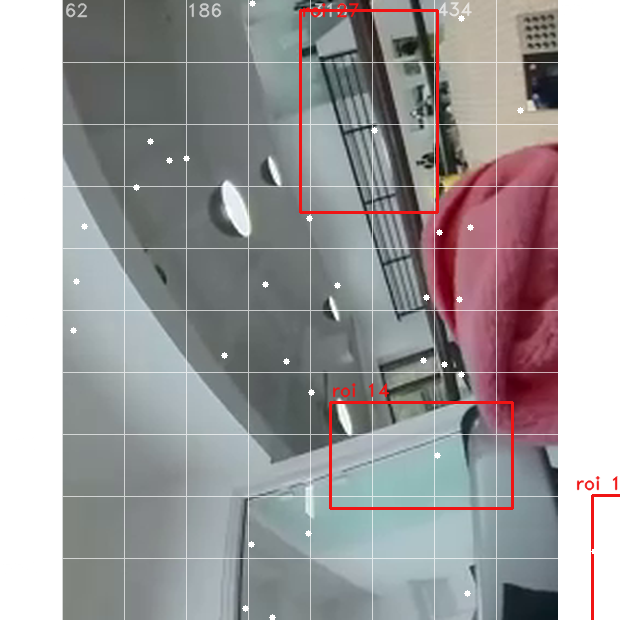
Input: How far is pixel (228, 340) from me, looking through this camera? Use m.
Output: 5.42 meters
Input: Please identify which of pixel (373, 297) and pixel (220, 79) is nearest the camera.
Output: Pixel (220, 79)
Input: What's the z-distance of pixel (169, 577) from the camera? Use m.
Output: 1.66 meters
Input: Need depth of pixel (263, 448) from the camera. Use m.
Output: 2.07 meters
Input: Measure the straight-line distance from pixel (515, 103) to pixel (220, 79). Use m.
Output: 7.29 meters
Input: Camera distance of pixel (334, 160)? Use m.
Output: 7.09 meters
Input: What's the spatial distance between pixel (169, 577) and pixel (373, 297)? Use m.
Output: 7.41 meters
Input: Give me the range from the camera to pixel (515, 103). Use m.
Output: 0.61 meters
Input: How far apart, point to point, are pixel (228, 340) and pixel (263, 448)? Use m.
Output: 3.51 meters
